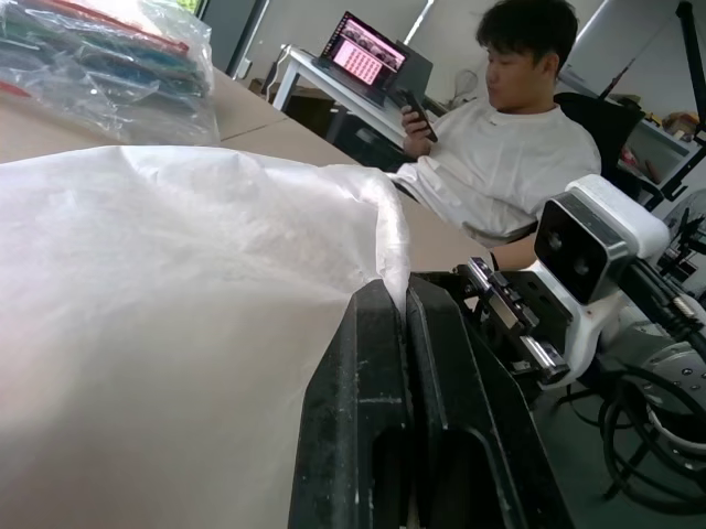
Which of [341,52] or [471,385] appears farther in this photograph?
[341,52]

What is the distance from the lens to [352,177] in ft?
0.385

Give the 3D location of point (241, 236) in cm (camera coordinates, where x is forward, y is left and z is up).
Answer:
(11.9, 3.1, 0.9)

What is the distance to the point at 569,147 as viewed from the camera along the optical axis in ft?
3.328

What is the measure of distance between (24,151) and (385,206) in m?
0.279

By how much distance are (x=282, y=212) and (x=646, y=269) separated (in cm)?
16.0

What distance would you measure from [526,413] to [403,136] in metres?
1.392

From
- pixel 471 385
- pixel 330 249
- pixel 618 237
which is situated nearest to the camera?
pixel 471 385

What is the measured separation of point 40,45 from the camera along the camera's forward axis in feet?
1.078

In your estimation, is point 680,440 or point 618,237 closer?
point 618,237

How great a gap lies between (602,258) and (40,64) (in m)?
0.399

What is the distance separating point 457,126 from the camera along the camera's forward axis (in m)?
1.139

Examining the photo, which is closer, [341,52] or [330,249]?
[330,249]

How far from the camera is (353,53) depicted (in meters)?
1.648

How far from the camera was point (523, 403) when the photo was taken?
0.203 feet

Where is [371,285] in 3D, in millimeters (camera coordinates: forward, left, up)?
(87, -4, -4)

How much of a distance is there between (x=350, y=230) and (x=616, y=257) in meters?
0.128

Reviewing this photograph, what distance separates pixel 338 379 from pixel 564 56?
118.0 centimetres

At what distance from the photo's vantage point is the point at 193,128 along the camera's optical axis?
40.2 cm

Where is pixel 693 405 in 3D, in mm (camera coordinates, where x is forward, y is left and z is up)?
(248, -196, -80)

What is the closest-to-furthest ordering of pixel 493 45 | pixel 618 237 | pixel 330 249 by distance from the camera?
pixel 330 249
pixel 618 237
pixel 493 45

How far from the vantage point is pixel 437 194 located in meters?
1.080

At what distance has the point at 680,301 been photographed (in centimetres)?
18.0
